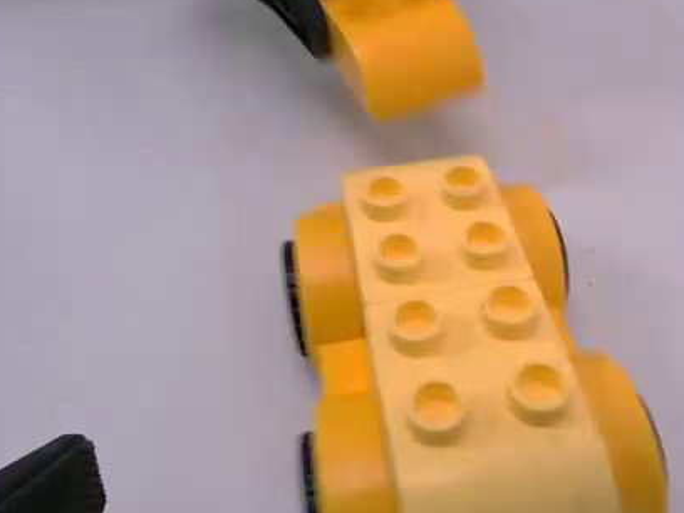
- Tearing strips off a print of this image starting at its top, which of the yellow block near 404,52 or the dark wheel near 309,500 is torn away first?
a: the dark wheel
b: the yellow block
- b
- If a printer prints this photo starting from its top edge, which of the dark wheel or the yellow block near 404,52 gets printed first?
a: the yellow block
b: the dark wheel
- a
- Someone says the dark wheel is farther from the camera than the yellow block near 404,52. Are they right?
a: no
b: yes
- a
